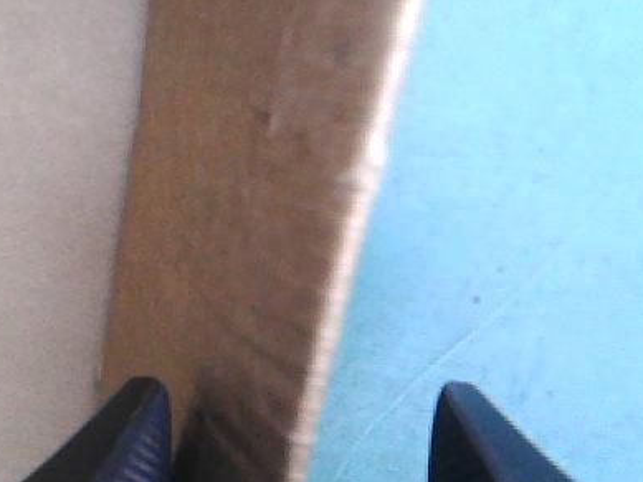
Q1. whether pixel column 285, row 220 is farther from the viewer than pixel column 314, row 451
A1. Nope.

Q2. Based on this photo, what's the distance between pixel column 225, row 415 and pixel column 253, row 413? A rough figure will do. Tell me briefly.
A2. Looks like 10 mm.

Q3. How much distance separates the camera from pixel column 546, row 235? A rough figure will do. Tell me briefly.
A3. The depth is 202 mm.

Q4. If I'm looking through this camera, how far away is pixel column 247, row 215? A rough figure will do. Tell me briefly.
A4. It's 116 mm away.

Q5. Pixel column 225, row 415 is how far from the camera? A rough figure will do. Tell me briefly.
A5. The depth is 118 mm.

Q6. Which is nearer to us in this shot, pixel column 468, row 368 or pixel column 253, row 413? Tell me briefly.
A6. The closer one is pixel column 253, row 413.

